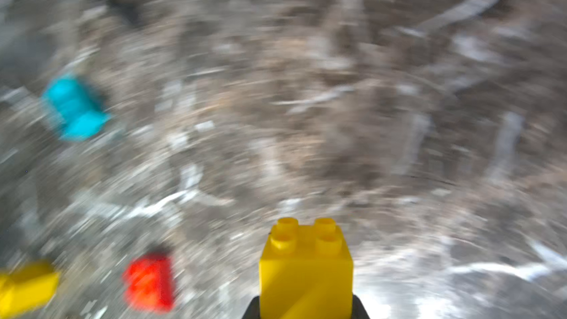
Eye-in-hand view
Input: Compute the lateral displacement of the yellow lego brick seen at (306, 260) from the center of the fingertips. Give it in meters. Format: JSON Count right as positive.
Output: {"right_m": 0.001}
